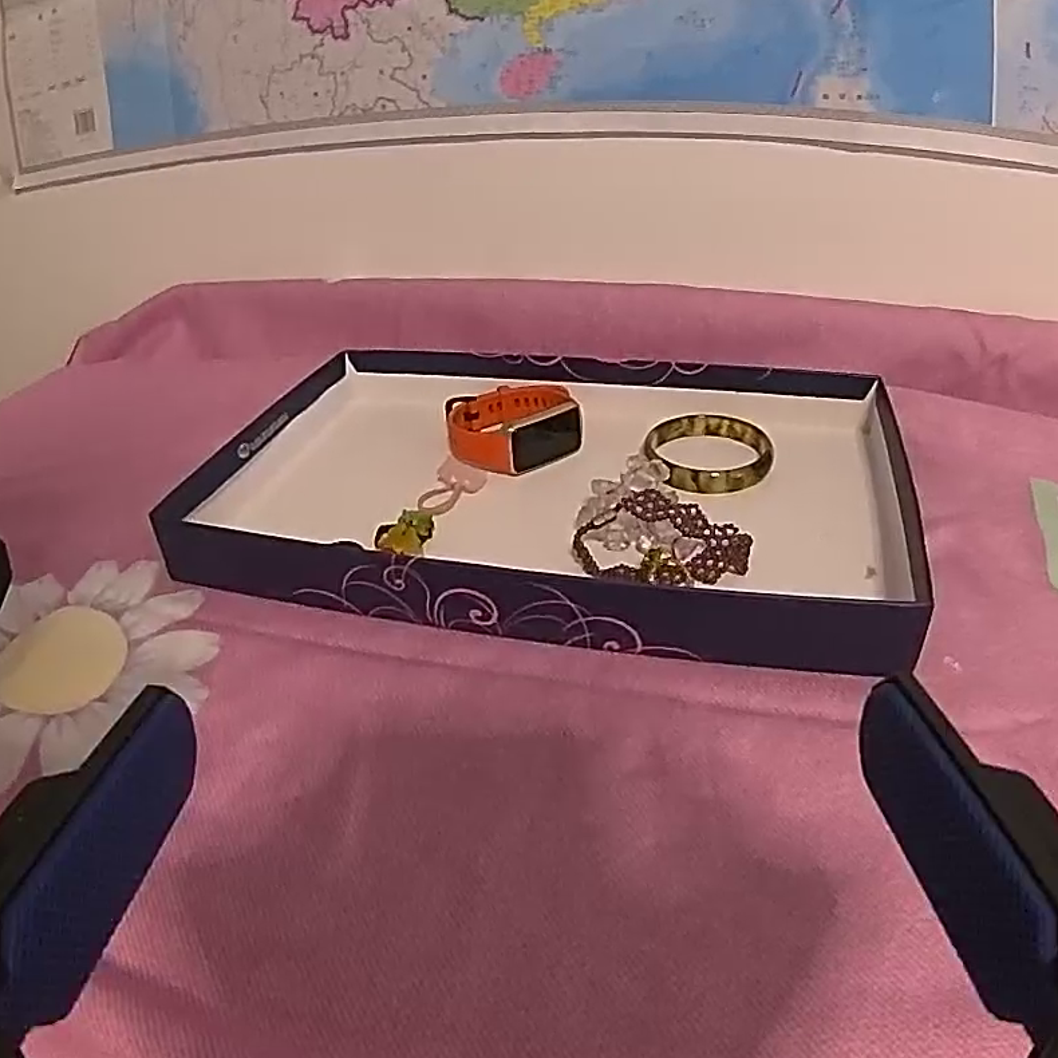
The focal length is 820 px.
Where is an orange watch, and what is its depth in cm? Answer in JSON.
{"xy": [514, 427], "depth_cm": 37.6}
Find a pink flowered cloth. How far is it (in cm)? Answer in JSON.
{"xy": [500, 960], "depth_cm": 17.6}
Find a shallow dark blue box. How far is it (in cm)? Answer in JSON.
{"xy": [871, 634], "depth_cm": 24.3}
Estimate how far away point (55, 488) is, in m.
0.407
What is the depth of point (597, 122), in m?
0.466
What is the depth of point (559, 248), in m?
0.513
